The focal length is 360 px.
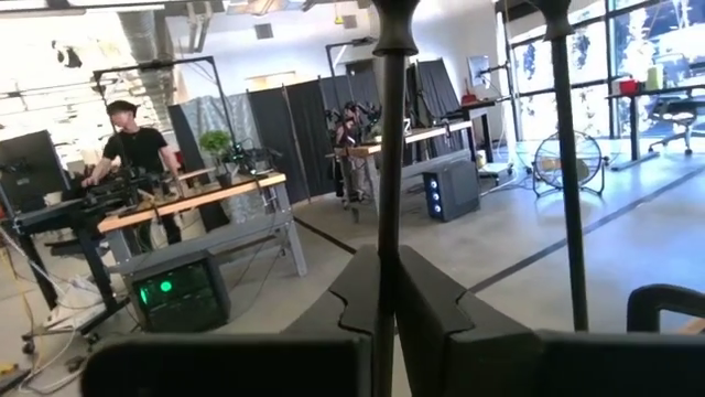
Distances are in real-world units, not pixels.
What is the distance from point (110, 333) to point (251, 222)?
124.7 cm

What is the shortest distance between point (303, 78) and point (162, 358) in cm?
514.2

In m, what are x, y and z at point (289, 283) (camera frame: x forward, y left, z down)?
(2.850, 0.524, 0.655)

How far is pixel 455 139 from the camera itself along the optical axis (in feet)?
12.250

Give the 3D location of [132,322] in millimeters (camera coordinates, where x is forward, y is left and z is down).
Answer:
(2586, 1624, 883)

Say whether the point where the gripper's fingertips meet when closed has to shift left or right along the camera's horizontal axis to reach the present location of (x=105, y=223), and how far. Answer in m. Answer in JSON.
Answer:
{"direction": "left", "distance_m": 1.629}

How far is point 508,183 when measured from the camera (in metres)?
4.171

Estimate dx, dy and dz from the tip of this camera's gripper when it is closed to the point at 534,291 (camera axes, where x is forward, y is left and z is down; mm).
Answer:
(1918, -1019, 494)

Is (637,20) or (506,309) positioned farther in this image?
(637,20)

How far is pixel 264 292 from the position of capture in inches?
109.45

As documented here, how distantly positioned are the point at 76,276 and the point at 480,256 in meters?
3.200

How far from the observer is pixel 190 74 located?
4021 millimetres

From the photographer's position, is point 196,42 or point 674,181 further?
point 196,42

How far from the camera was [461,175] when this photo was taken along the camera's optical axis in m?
3.462

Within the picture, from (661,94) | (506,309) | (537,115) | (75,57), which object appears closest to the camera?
(506,309)

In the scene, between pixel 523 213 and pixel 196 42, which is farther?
pixel 196 42

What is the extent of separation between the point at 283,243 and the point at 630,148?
377.3 centimetres

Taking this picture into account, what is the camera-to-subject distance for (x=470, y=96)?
4833 millimetres

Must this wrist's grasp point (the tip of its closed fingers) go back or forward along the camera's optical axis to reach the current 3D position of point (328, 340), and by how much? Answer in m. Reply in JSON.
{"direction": "back", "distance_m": 0.074}

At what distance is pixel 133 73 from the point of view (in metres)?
3.822

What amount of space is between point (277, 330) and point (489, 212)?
2.271 m

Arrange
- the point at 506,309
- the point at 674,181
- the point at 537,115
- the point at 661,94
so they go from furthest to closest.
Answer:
1. the point at 537,115
2. the point at 661,94
3. the point at 674,181
4. the point at 506,309

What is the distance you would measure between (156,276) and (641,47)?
16.279 ft

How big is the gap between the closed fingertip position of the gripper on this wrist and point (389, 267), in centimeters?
1.3

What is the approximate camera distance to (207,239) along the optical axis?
273.5cm

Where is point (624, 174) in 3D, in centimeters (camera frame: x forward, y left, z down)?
(357.8, -272.9, -27.4)

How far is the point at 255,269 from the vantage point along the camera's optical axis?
3309 mm
